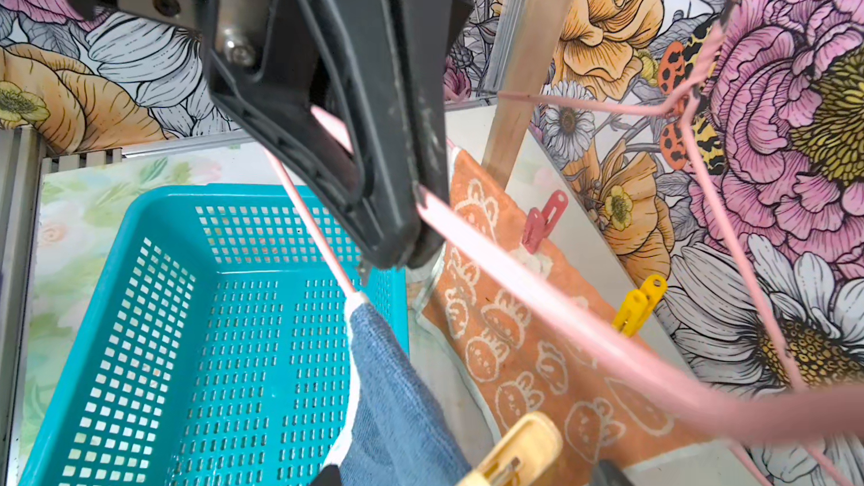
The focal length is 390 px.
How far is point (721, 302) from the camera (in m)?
0.472
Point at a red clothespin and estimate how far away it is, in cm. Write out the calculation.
Location: (541, 223)
Endpoints: (523, 245), (561, 191)
Span in pixels = sqrt((561 - 523)^2 + (245 - 191)^2) = 66 px
True span ≈ 4.7 cm
Distance from the camera = focal length * true span / span in pixels = 390 * 4.7 / 66 = 27.8 cm
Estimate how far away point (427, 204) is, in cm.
7.0
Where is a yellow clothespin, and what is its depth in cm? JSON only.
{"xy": [644, 297], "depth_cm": 22.5}
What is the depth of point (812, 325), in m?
0.388
